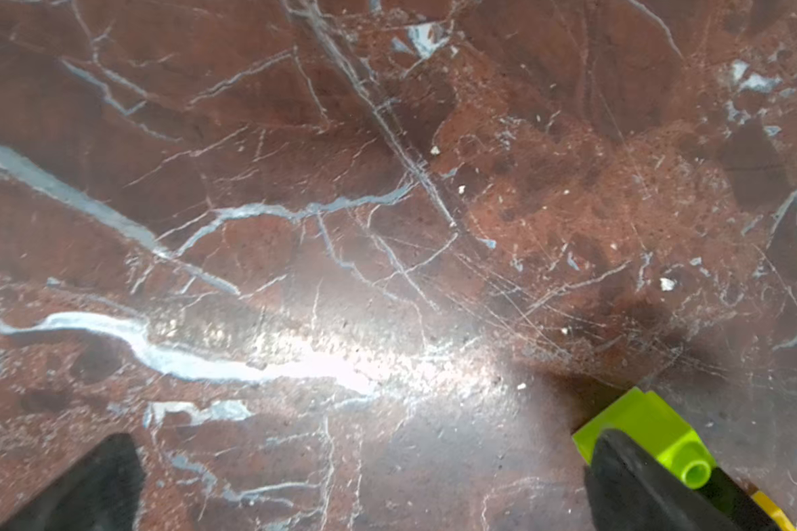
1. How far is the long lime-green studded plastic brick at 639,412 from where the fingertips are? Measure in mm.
~111 mm.
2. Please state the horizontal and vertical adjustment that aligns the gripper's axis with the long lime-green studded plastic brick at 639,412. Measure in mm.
Right: 92 mm and down: 42 mm.
